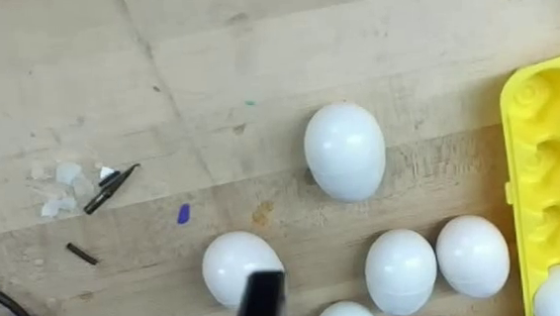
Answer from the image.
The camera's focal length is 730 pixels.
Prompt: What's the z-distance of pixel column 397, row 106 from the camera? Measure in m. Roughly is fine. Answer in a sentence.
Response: Pixel column 397, row 106 appears at a camera distance of 0.43 meters.

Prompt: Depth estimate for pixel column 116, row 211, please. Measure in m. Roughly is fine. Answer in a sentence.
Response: Pixel column 116, row 211 lies at roughly 0.44 meters from the camera.

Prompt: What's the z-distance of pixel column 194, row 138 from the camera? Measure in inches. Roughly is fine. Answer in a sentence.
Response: In this image, the depth of pixel column 194, row 138 is roughly 17 inches.

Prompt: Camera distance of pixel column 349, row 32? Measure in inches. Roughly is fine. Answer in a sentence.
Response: Pixel column 349, row 32 sits 16 inches from the camera.

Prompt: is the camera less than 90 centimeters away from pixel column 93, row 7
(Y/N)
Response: Y

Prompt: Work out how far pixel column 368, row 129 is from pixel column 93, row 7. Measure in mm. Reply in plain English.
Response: Straight-line distance, pixel column 368, row 129 to pixel column 93, row 7: 157 millimeters.

